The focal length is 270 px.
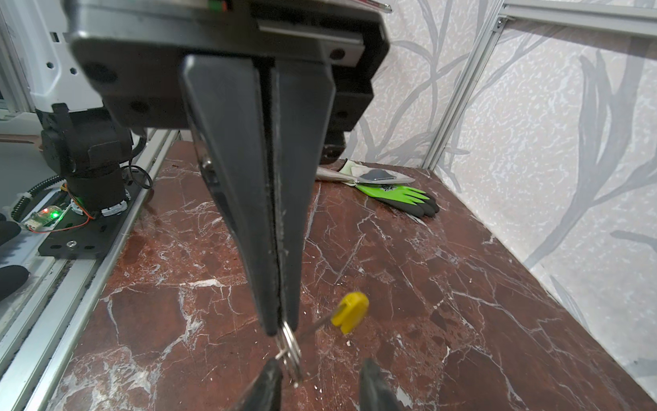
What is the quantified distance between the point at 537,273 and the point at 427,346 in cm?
36.8

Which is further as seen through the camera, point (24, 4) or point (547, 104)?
point (547, 104)

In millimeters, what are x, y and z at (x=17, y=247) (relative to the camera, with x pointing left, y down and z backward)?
(384, 48, -312)

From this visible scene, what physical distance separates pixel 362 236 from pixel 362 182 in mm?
164

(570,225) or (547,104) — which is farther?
(547,104)

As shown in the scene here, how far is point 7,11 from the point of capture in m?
0.245

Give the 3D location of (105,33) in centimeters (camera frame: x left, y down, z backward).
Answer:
(5.7, -4.1, -6.7)

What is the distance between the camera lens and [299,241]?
85mm

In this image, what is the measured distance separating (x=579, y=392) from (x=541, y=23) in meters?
0.641

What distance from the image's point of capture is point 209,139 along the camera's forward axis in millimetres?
75

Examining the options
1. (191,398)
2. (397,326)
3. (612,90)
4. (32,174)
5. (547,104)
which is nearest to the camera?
(191,398)

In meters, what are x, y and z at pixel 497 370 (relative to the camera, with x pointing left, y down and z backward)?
(-0.219, 0.202, -0.353)

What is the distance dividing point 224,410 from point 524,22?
86.2cm

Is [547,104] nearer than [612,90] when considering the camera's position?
No

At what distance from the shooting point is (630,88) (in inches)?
18.29

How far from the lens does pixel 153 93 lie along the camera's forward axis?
0.084 m

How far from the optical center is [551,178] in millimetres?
560

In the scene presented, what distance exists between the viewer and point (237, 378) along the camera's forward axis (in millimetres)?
268

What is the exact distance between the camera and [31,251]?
1.025ft

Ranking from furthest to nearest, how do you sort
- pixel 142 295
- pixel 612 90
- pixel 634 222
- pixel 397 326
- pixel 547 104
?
pixel 547 104
pixel 612 90
pixel 634 222
pixel 397 326
pixel 142 295

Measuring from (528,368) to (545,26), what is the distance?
619 mm

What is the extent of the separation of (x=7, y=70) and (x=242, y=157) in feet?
2.543

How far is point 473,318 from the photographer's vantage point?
1.356ft
